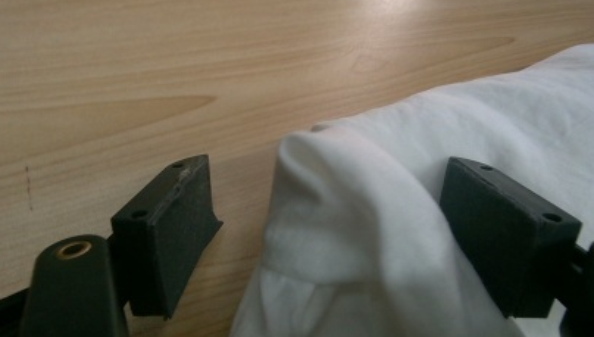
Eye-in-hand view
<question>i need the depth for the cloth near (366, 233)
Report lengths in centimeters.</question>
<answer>~8.2 centimeters.</answer>
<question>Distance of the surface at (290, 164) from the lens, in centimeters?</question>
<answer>~9.1 centimeters.</answer>
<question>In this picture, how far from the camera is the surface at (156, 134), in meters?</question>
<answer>~0.113 meters.</answer>
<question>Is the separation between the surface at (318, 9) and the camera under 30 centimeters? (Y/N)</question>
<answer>Y.</answer>
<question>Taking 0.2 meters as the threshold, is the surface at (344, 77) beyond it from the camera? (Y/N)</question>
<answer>N.</answer>
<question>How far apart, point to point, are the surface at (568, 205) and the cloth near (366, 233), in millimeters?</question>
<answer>~74 millimeters.</answer>
